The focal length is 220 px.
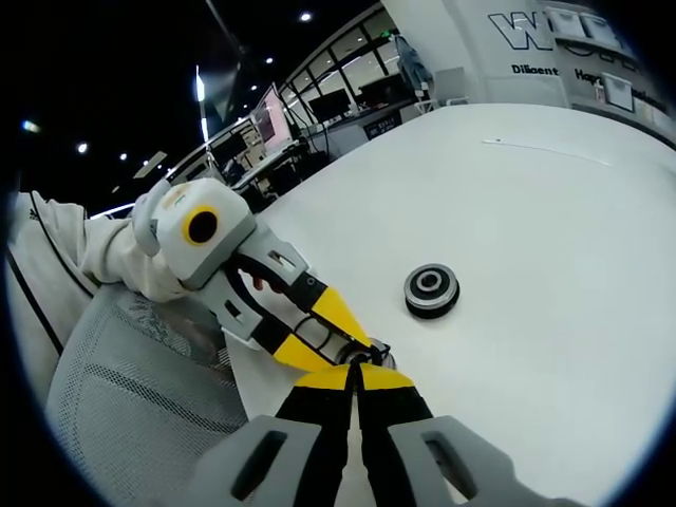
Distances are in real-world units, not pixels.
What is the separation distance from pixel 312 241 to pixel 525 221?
0.281 metres

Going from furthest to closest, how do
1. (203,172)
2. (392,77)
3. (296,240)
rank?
(203,172)
(392,77)
(296,240)

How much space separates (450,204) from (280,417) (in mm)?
270

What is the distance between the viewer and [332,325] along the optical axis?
0.477 ft

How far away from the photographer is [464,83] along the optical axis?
1.405 metres

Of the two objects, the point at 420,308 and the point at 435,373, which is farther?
the point at 420,308

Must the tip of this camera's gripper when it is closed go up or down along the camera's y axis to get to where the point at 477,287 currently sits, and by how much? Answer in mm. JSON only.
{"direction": "up", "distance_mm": 39}

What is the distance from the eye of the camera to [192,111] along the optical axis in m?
2.839

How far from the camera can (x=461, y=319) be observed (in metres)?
0.144

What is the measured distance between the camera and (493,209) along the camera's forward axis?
0.685ft

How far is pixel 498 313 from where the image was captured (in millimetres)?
132

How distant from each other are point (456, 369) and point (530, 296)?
0.261 ft

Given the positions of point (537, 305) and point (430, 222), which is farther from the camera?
point (430, 222)

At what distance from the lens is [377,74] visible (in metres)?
2.736

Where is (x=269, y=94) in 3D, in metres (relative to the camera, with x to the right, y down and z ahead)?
(-0.279, -0.582, 0.595)

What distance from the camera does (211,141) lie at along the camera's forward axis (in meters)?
4.356

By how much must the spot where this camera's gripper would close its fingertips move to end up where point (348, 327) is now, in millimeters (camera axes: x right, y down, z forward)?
(-5, -18, 14)

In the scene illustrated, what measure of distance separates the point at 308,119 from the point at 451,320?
17.567 feet

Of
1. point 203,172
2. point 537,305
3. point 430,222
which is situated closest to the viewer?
point 537,305

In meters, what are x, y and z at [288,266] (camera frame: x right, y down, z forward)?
(-0.044, 0.005, 0.161)

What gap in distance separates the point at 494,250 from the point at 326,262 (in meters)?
0.187

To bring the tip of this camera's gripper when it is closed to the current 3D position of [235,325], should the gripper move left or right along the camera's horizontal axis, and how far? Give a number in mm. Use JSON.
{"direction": "left", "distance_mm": 84}

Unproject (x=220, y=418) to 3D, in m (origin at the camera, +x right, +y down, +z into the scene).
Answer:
(-0.136, 0.168, 0.161)

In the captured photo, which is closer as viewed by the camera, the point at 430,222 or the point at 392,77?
the point at 430,222

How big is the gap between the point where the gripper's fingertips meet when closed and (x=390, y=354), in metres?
0.027

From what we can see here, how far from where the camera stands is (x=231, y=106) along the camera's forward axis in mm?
651

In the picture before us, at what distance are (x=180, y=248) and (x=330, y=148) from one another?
2.544 metres
